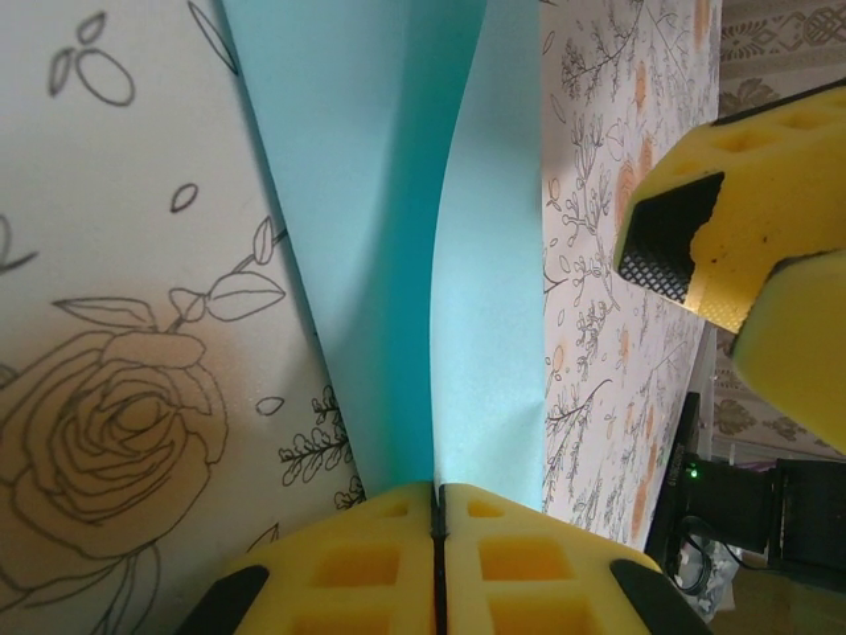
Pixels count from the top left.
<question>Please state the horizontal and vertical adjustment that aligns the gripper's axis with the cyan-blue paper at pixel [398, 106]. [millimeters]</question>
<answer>7 left / 66 up</answer>
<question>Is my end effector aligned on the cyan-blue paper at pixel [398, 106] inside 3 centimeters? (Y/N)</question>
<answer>N.</answer>
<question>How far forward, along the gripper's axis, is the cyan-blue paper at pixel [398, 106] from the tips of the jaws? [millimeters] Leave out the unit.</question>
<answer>23</answer>
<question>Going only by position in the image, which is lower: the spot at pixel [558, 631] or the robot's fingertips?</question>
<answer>The spot at pixel [558, 631].</answer>
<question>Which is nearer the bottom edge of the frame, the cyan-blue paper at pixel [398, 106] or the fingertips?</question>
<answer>The fingertips.</answer>
